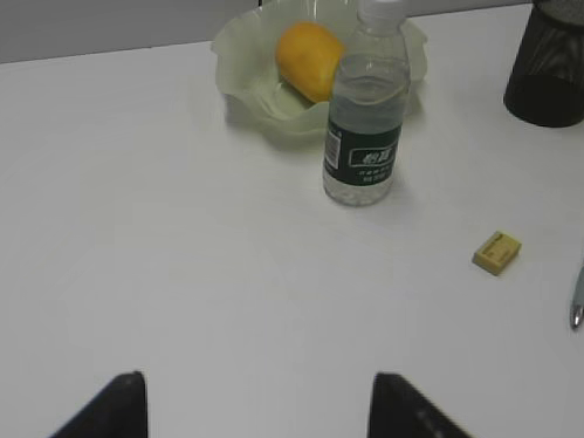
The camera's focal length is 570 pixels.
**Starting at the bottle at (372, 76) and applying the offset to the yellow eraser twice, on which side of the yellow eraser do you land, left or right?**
Right.

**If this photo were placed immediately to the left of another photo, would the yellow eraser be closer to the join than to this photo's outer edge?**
Yes.

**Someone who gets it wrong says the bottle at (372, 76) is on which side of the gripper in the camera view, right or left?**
Left.

